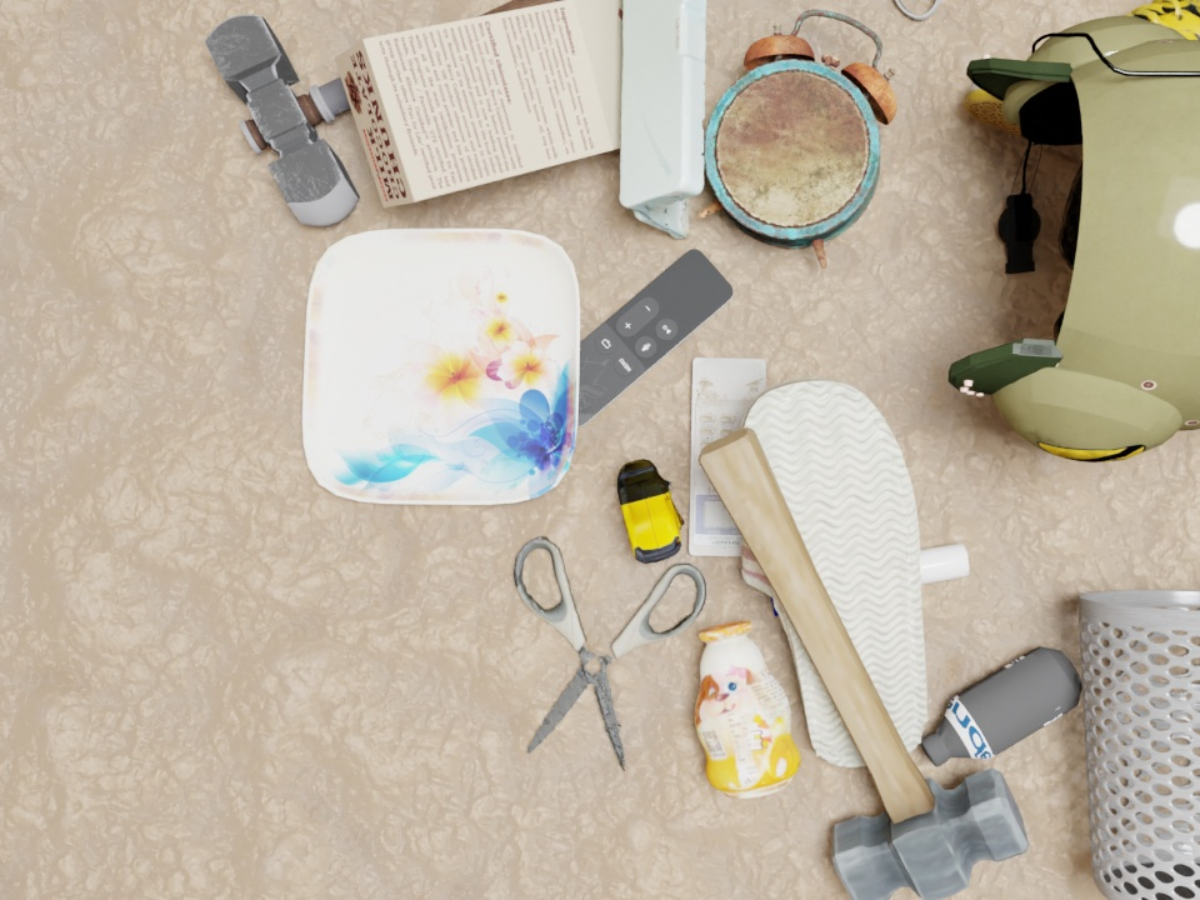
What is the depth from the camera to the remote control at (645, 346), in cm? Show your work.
Edge pixels: (578, 414), (730, 284)
Actual size across the line of sight ≈ 13.8 cm
Size in pixels = √((730 - 578)² + (414 - 284)²) = 200 px
Focal length ≈ 1150 px
Distance = focal length × actual size / size in pixels = 1150 × 13.8 / 200 = 79.3 cm
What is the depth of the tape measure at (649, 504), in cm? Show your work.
Edge pixels: (636, 460), (663, 560)
Actual size across the line of sight ≈ 6.8 cm
Size in pixels = √((663 - 636)² + (560 - 460)²) = 104 px
Distance = focal length × actual size / size in pixels = 1150 × 6.8 / 104 = 75.2 cm
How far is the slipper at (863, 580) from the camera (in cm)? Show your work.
Edge pixels: (800, 381), (861, 764)
Actual size across the line of sight ≈ 24.8 cm
Size in pixels = √((861 - 800)² + (764 - 381)²) = 388 px
Distance = focal length × actual size / size in pixels = 1150 × 24.8 / 388 = 73.5 cm
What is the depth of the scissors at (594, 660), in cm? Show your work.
Edge pixels: (533, 538), (533, 750)
Actual size across the line of sight ≈ 14.2 cm
Size in pixels = 750 - 538 = 212 px
Distance = focal length × actual size / size in pixels = 1150 × 14.2 / 212 = 77.0 cm
